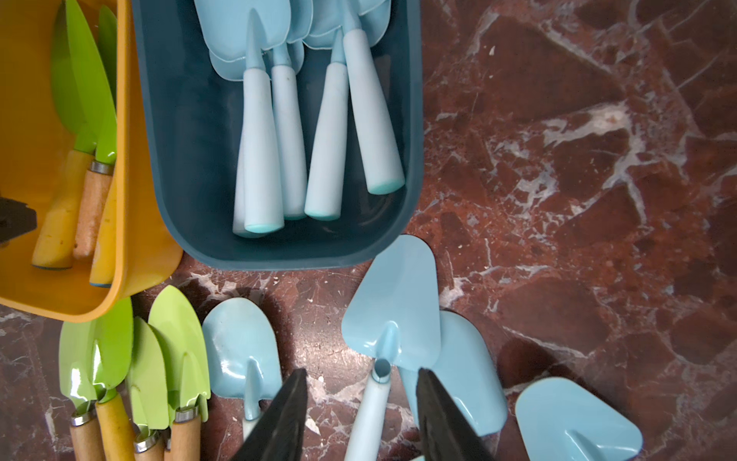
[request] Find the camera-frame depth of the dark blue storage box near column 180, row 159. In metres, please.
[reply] 0.176 metres
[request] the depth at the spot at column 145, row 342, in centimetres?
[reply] 24.5 centimetres
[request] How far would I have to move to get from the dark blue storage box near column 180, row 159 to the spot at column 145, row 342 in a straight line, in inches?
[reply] 7.1 inches
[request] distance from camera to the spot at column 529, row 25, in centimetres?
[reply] 17.5 centimetres
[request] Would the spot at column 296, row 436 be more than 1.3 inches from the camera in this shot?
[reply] Yes
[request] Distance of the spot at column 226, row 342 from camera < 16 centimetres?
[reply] No
